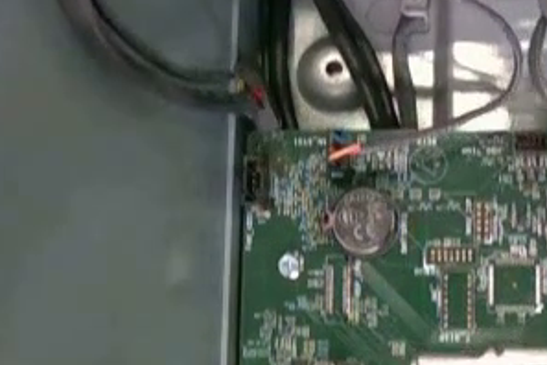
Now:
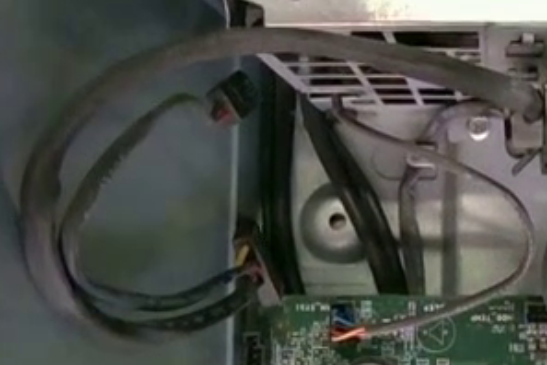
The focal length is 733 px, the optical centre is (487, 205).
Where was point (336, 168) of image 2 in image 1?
[332, 15]
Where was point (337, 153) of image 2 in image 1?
[334, 3]
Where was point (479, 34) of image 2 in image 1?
out of view
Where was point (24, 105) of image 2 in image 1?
out of view
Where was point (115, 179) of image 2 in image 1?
out of view
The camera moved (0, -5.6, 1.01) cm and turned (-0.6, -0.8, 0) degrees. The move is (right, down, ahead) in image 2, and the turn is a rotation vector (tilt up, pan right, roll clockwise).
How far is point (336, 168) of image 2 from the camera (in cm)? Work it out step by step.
Match in image 1: (332, 15)
Lens distortion: small
With the camera's turn undone = (332, 15) rotated by (0.6, 0.8, 0) degrees = (342, 7)
Shift in y = 7 - 168 = -161 px
Pixels from centre = 7 - 205 = -198 px
Depth = (focal length × move down - pixels from centre × move ahead) / shift = (733 × (-5.6) - (-198) × 1.01) / (-161) = (-4104.8 - (-199.98)) / (-161) = -3904.82 / (-161) = 24.3 cm
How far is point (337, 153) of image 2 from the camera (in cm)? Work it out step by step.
Match in image 1: (334, 3)
Lens distortion: small
With the camera's turn undone = (334, 3) rotated by (0.6, 0.8, 0) degrees = (344, -5)
Shift in y = -5 - 153 = -158 px
Pixels from centre = -5 - 205 = -210 px
Depth = (focal length × move down - pixels from centre × move ahead) / shift = (733 × (-5.6) - (-210) × 1.01) / (-158) = (-4104.8 - (-212.1)) / (-158) = -3892.7 / (-158) = 24.6 cm
